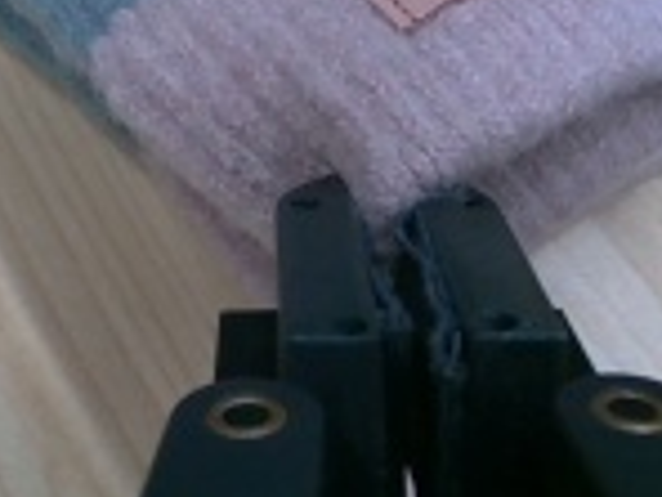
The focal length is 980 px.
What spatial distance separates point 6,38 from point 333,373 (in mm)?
104

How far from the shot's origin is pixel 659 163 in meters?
0.179

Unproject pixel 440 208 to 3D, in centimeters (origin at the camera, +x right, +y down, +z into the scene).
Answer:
(1.1, -0.4, 10.0)

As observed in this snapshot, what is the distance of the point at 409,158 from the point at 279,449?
4.4cm

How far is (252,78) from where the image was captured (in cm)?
12.0

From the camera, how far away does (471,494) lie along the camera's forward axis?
7.9 centimetres

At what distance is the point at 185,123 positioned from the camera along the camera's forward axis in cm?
11.8

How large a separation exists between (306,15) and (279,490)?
0.081 metres

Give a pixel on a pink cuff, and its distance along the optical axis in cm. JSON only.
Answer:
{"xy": [422, 73], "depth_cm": 11.6}

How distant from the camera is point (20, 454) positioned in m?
0.140

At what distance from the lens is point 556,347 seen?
7.7 cm

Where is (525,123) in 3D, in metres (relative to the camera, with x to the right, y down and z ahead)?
(0.024, -0.016, 0.121)

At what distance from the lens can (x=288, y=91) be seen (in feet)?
0.381

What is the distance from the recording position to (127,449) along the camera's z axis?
0.472 ft

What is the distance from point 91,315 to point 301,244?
0.067 meters
